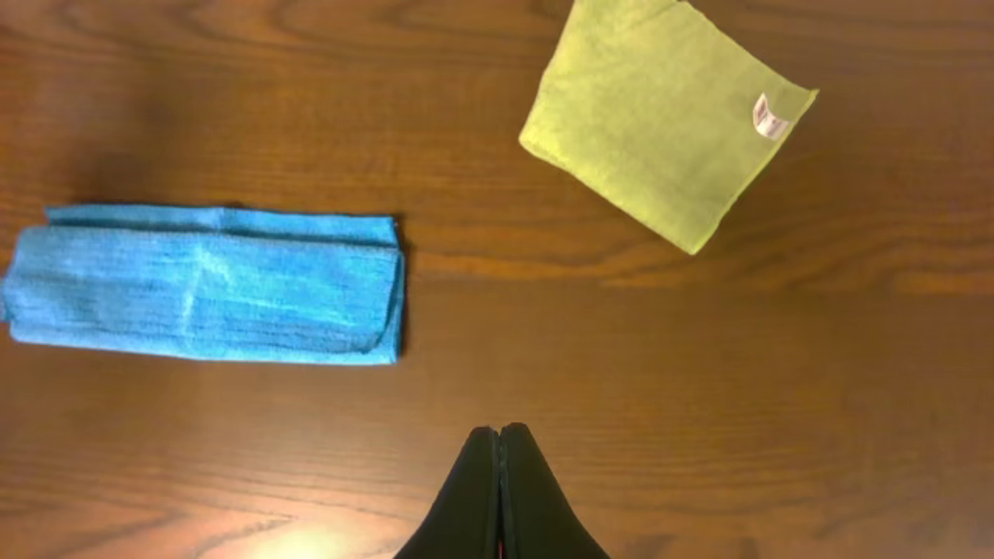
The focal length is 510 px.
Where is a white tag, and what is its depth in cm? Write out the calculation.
Pixel: (771, 124)
Endpoints: (755, 107), (782, 135)
Apparent span = √((782 - 755)² + (135 - 107)²) = 39 px
True span ≈ 3.2 cm
Distance = focal length · true span / apparent span = 510 · 3.2 / 39 = 41.8 cm
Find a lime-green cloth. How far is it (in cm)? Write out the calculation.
Pixel: (654, 86)
Endpoints: (558, 45), (757, 172)
Apparent span = √((757 - 558)² + (172 - 45)²) = 236 px
True span ≈ 19.3 cm
Distance = focal length · true span / apparent span = 510 · 19.3 / 236 = 41.7 cm
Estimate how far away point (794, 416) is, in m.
0.370
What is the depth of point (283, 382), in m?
0.385
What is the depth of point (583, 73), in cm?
41.4
